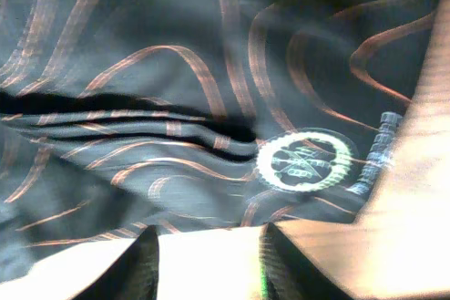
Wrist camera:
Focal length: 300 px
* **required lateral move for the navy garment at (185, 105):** Left.
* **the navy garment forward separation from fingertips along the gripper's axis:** 5.7 cm.
